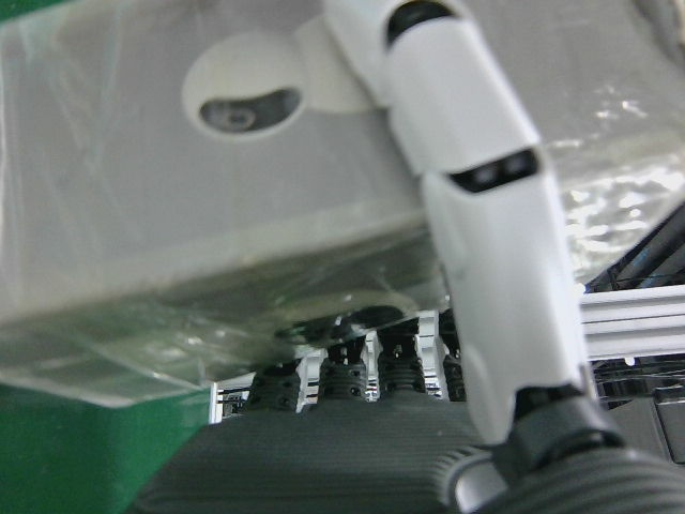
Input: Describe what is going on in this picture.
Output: A robot hand with a ribbed dark palm and white and black jointed fingers is seen up close, with a pale package against it. A green surface shows at the left, and metal framing and dark equipment are visible at the lower right.
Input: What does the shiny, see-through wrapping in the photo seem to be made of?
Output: Clear plastic film
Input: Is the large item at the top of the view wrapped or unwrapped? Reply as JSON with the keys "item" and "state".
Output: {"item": "large item at the top", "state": "wrapped"}
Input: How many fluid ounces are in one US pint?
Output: 16 fluid ounces
Input: Is it the case that the box at [214, 193] is closer to the camera than the spot at pixel [432, 67]? True or false?
Output: False
